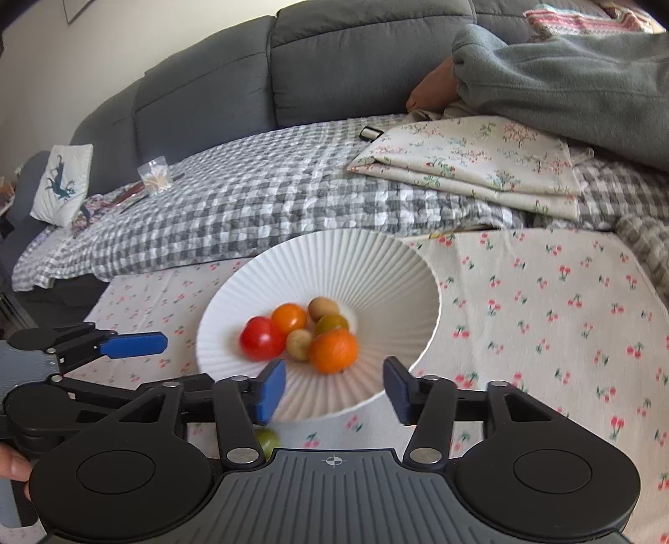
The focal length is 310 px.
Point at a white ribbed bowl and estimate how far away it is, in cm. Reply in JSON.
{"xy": [386, 291], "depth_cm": 27.9}
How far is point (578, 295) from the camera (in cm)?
22.5
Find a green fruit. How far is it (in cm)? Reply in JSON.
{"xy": [268, 439], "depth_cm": 20.2}
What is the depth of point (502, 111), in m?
0.395
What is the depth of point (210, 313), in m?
0.287
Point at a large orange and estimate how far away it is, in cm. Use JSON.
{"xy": [333, 350], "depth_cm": 21.9}
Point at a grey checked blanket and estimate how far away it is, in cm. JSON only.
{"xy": [247, 195], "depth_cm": 43.4}
